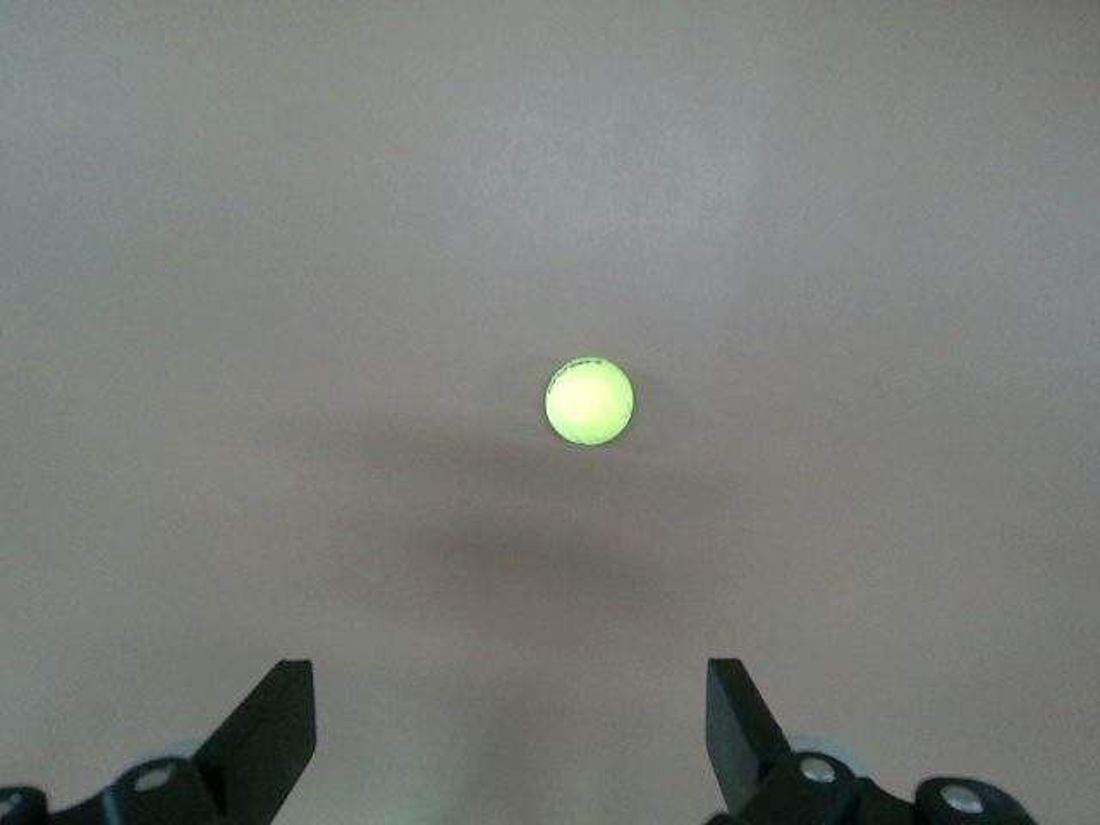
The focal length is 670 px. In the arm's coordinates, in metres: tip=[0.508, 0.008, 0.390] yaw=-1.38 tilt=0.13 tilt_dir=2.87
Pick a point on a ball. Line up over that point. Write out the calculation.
Ball: pixel (590, 401)
Where the gripper would land: (568, 405)
Offset right in the picture ≈ 0.017 m
Offset up in the picture ≈ 0.004 m
Picture right, in the arm's axes = (cos(yaw), sin(yaw)) = (cos(-1.38), sin(-1.38)) = (0.190, -0.982)
Picture up, in the arm's axes = (-sin(yaw), cos(yaw)) = (0.982, 0.190)
Move = offset right · picture right + offset up · picture up = 0.017 · (0.190, -0.982) + 0.004 · (0.982, 0.190) = (0.007, -0.016) m
Goal = tip + move = (0.508, 0.008) + (0.007, -0.016) = (0.515, -0.008) m
Length of the move = √(0.007² + (-0.016)²) = 0.017 m
Already lined up (within 0.02 m)? 0.017 < 0.02, so yes
